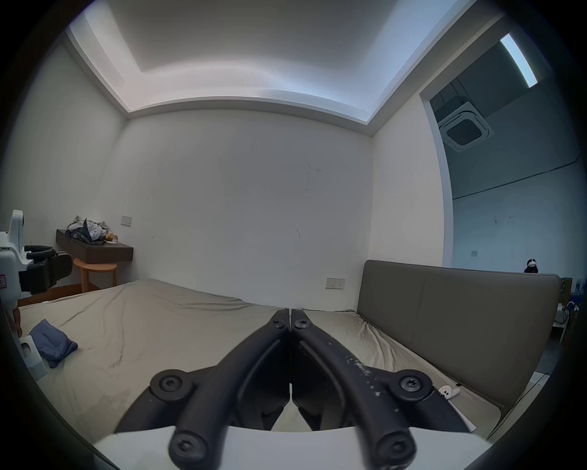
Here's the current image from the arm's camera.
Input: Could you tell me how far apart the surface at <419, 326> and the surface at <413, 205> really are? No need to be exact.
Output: 0.8m
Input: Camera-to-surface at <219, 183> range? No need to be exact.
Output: 1.4m
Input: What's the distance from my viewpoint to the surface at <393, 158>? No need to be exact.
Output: 1.3m
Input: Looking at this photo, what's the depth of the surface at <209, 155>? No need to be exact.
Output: 1.4m
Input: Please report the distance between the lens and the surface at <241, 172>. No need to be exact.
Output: 1.4m
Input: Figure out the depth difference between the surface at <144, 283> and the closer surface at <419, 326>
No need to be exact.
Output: 0.4m
